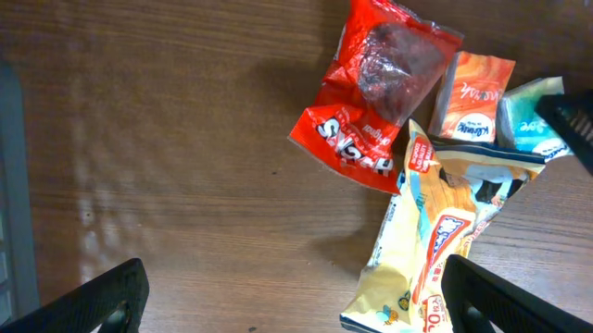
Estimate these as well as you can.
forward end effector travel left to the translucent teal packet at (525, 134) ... 18.5 centimetres
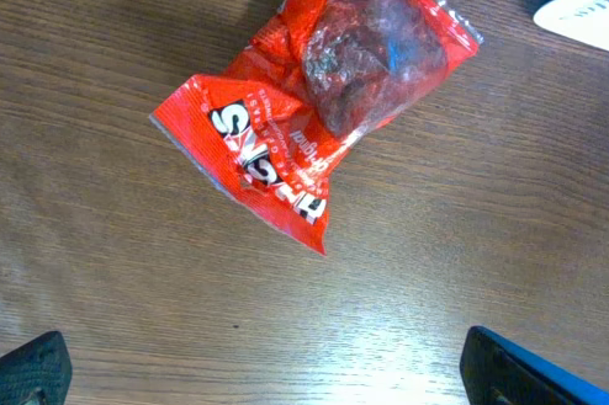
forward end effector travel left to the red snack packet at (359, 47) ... 13.9 centimetres
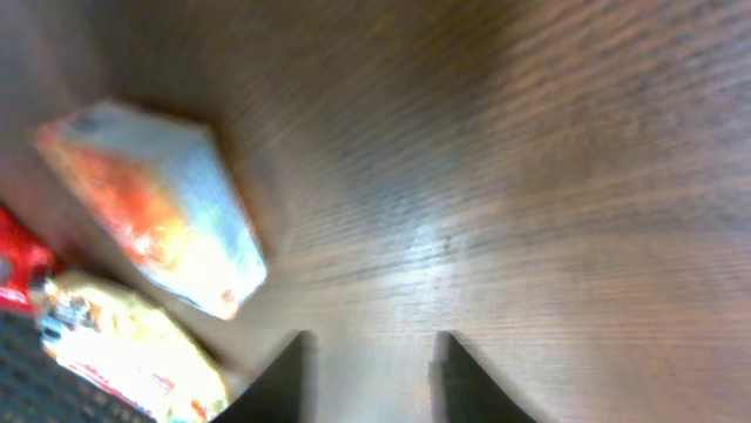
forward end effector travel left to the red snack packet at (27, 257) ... 23.1 centimetres
